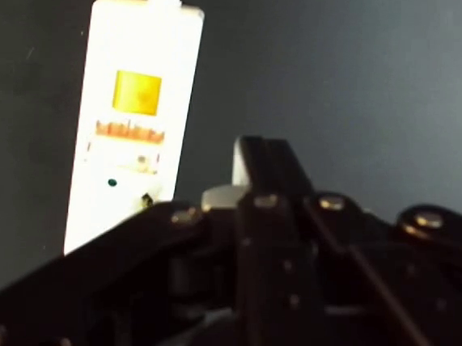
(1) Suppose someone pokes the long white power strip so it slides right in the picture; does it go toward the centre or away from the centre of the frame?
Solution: toward the centre
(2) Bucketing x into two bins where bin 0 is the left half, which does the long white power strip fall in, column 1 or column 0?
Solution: column 0
